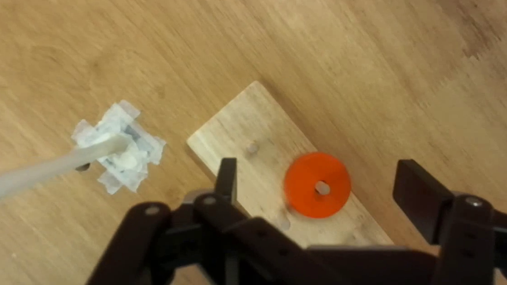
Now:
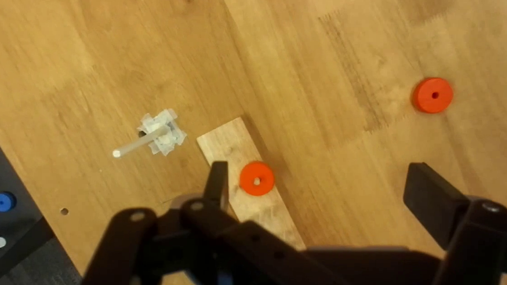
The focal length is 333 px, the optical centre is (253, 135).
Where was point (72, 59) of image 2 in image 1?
out of view
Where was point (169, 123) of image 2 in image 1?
[127, 129]
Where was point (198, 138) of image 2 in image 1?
[188, 139]
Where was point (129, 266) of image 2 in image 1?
on the gripper
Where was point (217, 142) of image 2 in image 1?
[227, 136]
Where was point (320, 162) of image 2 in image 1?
[409, 128]
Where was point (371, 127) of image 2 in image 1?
[476, 49]
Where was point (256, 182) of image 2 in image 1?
[319, 192]
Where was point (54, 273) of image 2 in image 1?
out of view
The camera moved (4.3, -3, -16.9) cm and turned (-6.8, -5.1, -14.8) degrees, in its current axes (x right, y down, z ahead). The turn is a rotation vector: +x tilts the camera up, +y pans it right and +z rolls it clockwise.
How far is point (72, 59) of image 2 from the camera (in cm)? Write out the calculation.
In image 1: out of view, so can't triangulate
Depth: about 35.6 cm
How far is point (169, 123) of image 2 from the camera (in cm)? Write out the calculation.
In image 1: (127, 129)
Lens distortion: small
Without the rotation = (127, 129) rotated by (6.8, 5.1, 14.8) degrees = (169, 62)
Shift in y = 62 - 123 = -61 px
Pixels from centre = 62 - 135 = -73 px
Depth = (focal length * move down - pixels from centre * move ahead) / shift = (333 * (-3) - (-73) * (-16.9)) / (-61) = (-999 - 1233.7) / (-61) = -2232.7 / (-61) = 36.6 cm
